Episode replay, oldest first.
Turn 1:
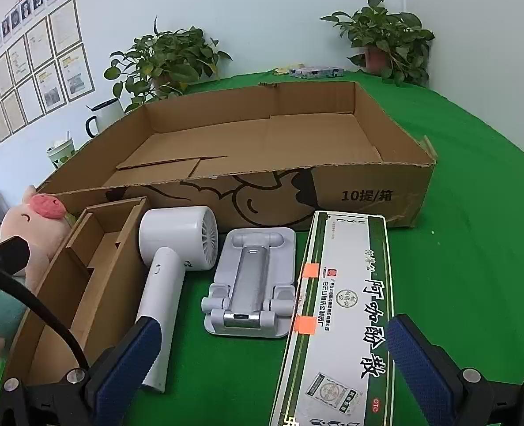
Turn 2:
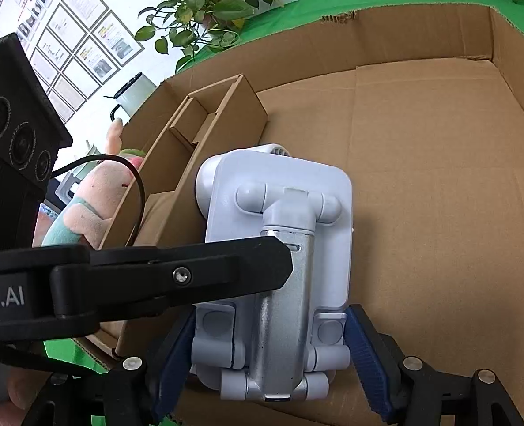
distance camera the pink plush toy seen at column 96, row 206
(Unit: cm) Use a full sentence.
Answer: The depth of the pink plush toy seen at column 96, row 206 is 20.8cm.
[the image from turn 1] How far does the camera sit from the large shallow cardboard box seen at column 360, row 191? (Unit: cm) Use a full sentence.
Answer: Measured from the camera, the large shallow cardboard box seen at column 360, row 191 is 21.0cm away.
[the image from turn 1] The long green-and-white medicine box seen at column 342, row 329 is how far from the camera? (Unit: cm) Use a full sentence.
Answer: The depth at the long green-and-white medicine box seen at column 342, row 329 is 12.6cm.
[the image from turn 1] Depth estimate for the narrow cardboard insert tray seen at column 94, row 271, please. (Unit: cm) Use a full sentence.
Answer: The depth of the narrow cardboard insert tray seen at column 94, row 271 is 20.9cm.
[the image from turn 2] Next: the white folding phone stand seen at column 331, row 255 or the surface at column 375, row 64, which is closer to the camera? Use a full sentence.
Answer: Comparing how far the white folding phone stand seen at column 331, row 255 and the surface at column 375, row 64 are from the camera, the nearer is the white folding phone stand seen at column 331, row 255.
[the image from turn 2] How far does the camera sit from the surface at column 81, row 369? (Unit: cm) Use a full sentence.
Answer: From the look of it, the surface at column 81, row 369 is 6.6cm from the camera.
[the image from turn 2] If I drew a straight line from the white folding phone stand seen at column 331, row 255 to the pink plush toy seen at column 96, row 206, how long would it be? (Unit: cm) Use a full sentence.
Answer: The real-world distance between the white folding phone stand seen at column 331, row 255 and the pink plush toy seen at column 96, row 206 is approximately 20.4cm.
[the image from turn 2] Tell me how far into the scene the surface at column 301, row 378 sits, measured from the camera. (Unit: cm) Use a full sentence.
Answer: The depth of the surface at column 301, row 378 is 9.7cm.
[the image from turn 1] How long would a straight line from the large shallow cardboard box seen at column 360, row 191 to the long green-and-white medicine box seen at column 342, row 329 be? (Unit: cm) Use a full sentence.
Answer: In the real scene, the large shallow cardboard box seen at column 360, row 191 and the long green-and-white medicine box seen at column 342, row 329 are separated by 12.1cm, point to point.
